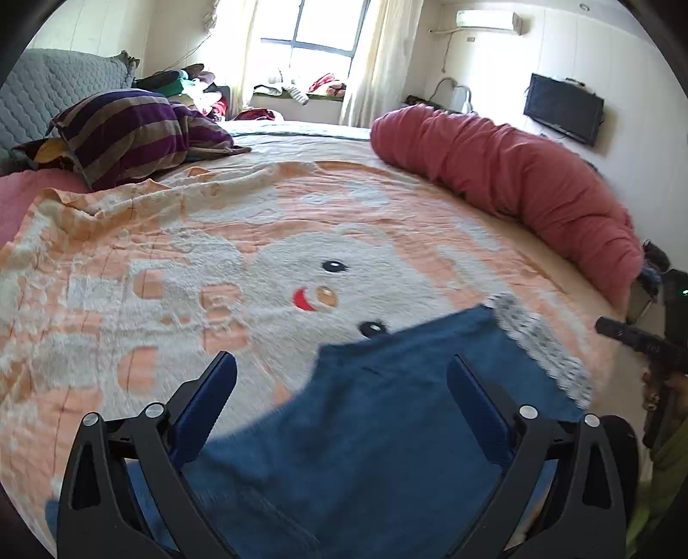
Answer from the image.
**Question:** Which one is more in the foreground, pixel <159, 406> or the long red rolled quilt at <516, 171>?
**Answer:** pixel <159, 406>

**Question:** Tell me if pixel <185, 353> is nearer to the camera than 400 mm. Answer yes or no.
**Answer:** yes

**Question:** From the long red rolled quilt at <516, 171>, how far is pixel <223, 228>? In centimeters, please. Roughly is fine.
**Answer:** 73 cm

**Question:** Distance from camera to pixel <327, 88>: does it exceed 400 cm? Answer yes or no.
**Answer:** no

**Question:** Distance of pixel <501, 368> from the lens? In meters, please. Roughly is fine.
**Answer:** 0.24 m

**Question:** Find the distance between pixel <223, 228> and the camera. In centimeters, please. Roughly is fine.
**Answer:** 38 cm

